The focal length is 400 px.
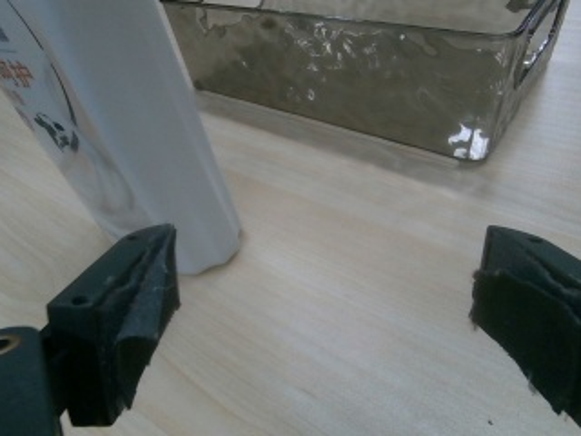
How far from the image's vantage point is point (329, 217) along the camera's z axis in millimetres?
225

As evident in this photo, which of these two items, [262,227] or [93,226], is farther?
[93,226]

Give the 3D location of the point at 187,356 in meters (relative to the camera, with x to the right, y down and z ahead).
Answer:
(-0.046, 0.063, 0.178)

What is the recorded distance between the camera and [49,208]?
0.270 meters

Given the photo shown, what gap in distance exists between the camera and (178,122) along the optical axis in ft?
0.518

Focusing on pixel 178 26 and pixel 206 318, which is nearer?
pixel 206 318

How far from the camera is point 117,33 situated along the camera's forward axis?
0.127m

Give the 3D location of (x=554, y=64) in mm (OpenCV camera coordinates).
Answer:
(203, -118, 300)

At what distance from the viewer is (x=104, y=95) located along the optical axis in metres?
0.135

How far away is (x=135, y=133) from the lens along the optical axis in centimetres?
14.8

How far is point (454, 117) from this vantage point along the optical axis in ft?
0.725

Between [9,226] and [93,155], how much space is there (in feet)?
0.513

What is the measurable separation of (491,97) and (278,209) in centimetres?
12.9

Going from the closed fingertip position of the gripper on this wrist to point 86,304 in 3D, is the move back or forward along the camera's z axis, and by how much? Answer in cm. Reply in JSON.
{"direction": "back", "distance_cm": 4.9}

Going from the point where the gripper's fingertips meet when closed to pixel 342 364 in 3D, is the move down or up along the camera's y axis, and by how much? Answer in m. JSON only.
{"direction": "down", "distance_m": 0.055}

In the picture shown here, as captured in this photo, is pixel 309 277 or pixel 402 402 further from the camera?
pixel 309 277

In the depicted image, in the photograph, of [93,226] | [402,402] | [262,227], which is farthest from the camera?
[93,226]

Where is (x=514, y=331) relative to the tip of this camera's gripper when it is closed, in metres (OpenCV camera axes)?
(0.037, 0.017, -0.032)

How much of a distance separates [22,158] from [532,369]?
14.60 inches

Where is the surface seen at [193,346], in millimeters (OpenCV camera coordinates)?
(-45, 59, 182)

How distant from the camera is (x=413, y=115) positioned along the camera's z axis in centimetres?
23.6

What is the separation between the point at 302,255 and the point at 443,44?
0.128m

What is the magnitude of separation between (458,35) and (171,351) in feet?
0.666

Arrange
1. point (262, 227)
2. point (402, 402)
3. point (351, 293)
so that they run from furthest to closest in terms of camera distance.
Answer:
point (262, 227) → point (351, 293) → point (402, 402)

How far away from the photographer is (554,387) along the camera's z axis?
0.071 m

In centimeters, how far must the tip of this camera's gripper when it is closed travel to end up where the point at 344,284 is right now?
8.7

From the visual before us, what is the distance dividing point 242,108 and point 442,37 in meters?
0.171
